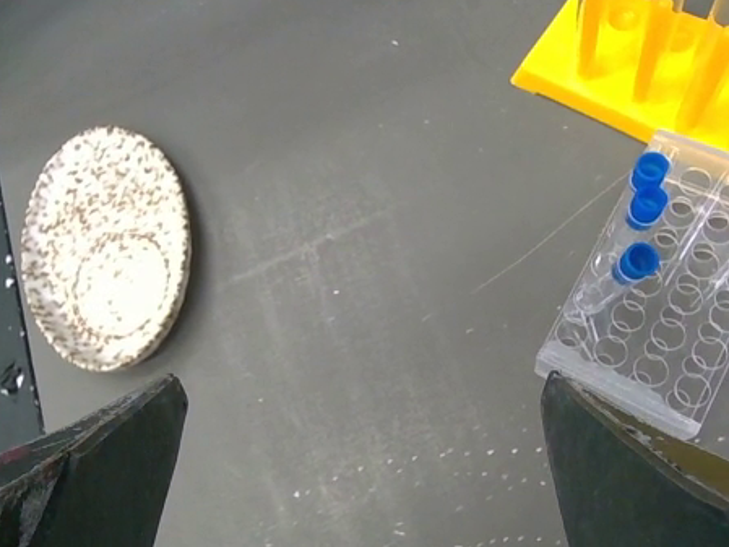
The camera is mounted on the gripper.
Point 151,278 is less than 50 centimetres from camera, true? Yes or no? Yes
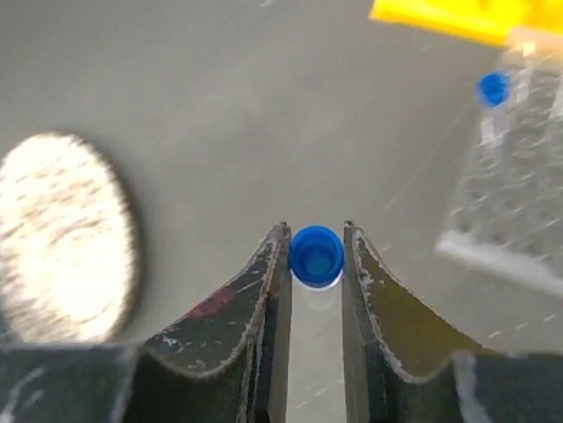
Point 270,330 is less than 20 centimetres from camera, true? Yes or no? Yes
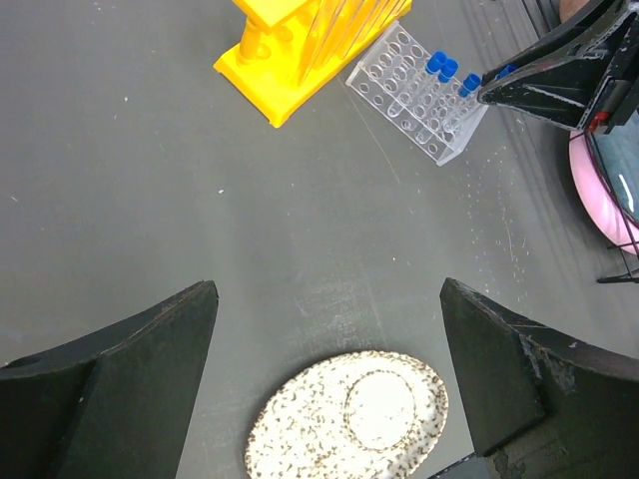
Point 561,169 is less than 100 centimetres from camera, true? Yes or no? Yes
